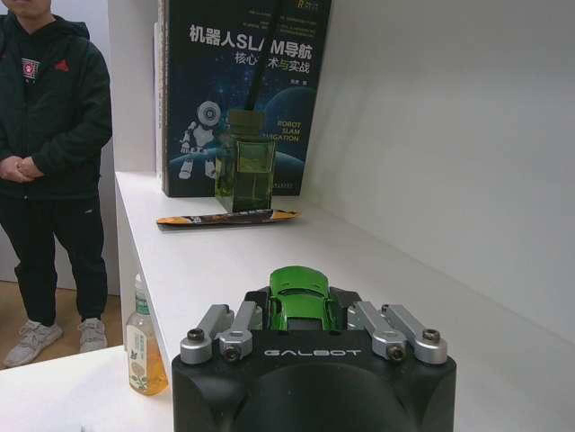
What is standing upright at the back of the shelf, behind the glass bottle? It is a book about robot SLAM navigation.
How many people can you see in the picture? There is one person, standing on the left.
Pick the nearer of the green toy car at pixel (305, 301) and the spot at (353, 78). The green toy car at pixel (305, 301).
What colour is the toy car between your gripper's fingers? Bright green.
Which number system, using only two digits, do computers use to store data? Binary.
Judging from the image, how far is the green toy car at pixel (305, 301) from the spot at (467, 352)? About 10.6 cm.
